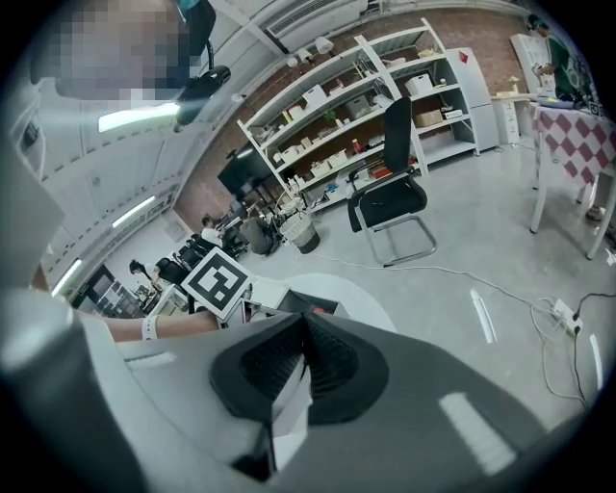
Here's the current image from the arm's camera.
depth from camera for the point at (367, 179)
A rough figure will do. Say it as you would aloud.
one hundred seventy-four centimetres
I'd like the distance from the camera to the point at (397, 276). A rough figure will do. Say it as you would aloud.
ninety-five centimetres
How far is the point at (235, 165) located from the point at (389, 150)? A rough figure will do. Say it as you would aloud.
two hundred sixty-two centimetres
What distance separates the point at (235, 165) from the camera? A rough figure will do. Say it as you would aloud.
two hundred forty-four centimetres
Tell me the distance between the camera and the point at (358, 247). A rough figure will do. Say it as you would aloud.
one hundred forty-two centimetres
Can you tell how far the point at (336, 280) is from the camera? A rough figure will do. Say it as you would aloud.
thirty-five centimetres
